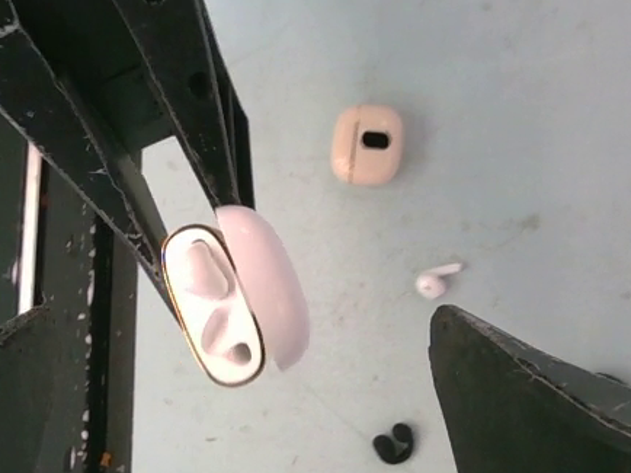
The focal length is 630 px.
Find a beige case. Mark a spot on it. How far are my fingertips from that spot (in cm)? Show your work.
Where the fingertips would meet: at (242, 321), depth ≈ 14.9 cm
Beige case: at (365, 156), depth ≈ 40.6 cm
Ahead = object depth − fingertip depth = 40.6 − 14.9 = 25.7 cm
Right of the fingertips ≈ 7.9 cm
Down from the fingertips ≈ -7.5 cm
Straight-line distance = √(ahead² + right² + down²) = √(25.7² + 7.9² + (-7.5)²) = 27.9 cm
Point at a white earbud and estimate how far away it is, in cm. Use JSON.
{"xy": [431, 281], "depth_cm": 40.3}
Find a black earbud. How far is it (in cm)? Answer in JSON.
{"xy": [396, 447], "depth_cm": 39.4}
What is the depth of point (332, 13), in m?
0.451
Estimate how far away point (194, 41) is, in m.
0.179
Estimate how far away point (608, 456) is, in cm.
7.5
